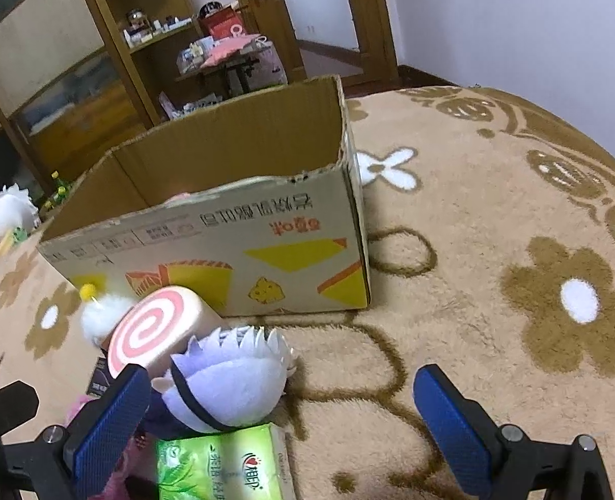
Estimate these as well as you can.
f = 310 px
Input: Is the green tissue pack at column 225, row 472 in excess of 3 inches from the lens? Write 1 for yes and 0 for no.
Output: 1
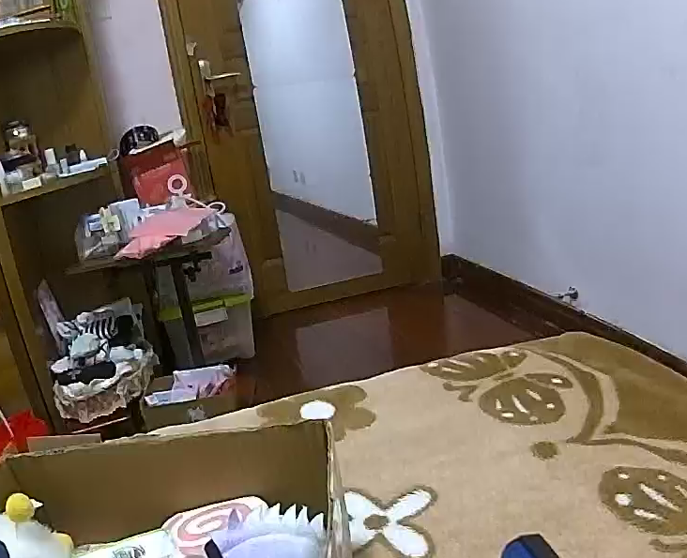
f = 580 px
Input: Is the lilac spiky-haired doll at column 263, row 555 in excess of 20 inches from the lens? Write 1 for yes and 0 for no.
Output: 0
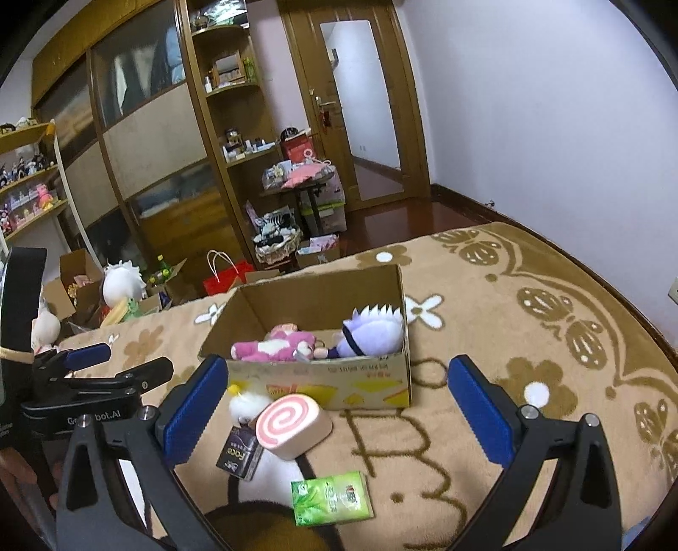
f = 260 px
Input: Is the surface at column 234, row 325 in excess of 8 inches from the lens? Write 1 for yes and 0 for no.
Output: 1
